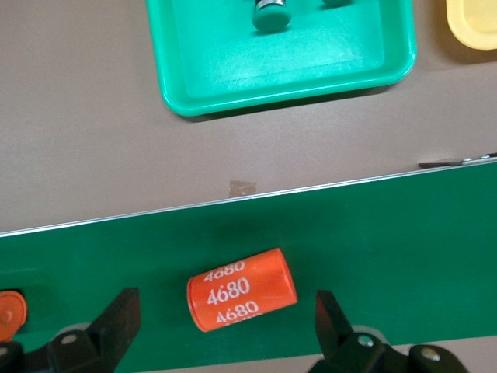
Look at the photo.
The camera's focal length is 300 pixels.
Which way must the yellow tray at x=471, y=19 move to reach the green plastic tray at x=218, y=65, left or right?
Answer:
left
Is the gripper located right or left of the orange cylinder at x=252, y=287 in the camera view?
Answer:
left
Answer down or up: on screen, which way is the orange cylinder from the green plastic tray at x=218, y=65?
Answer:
down
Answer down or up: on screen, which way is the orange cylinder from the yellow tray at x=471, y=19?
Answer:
down
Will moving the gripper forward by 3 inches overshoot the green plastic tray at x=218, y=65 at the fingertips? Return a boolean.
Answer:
false
